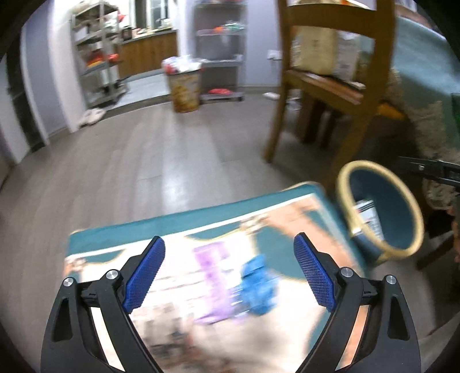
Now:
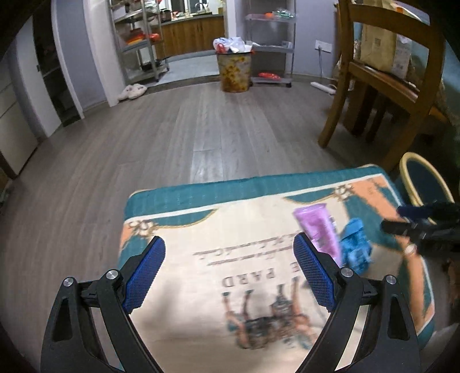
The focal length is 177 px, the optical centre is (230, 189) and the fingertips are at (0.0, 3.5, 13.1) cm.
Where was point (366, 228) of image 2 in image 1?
[275, 264]
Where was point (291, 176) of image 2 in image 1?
[196, 212]
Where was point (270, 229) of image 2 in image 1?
[169, 267]
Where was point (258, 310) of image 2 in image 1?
[159, 337]
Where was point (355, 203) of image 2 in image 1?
[266, 235]
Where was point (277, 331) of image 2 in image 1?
[178, 357]
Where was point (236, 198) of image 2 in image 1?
[139, 239]
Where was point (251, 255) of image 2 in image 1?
[154, 290]
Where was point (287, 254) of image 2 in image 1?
[183, 291]
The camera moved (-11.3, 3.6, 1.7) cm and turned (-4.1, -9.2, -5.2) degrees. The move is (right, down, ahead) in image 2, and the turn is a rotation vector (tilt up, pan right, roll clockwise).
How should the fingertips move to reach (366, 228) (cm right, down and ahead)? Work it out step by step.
In image 1: (275, 264)
Lens distortion: too large to triangulate
Depth ≈ 21.1 cm
Right of the camera ≈ 21.3 cm
Down from the camera ≈ 6.1 cm
From the fingertips = (right, down, depth) − fingertips = (21.3, 6.1, 21.1) − (0.0, 3.5, 13.1) = (21.3, 2.6, 8.0) cm
Would the fingertips close on that exact spot? no
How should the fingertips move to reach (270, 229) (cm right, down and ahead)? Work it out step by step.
In image 1: (169, 267)
Lens distortion: too large to triangulate
Depth ≈ 22.6 cm
Right of the camera ≈ 5.3 cm
Down from the camera ≈ 5.3 cm
From the fingertips = (right, down, depth) − fingertips = (5.3, 5.3, 22.6) − (0.0, 3.5, 13.1) = (5.3, 1.8, 9.5) cm
Would the fingertips close on that exact spot? no
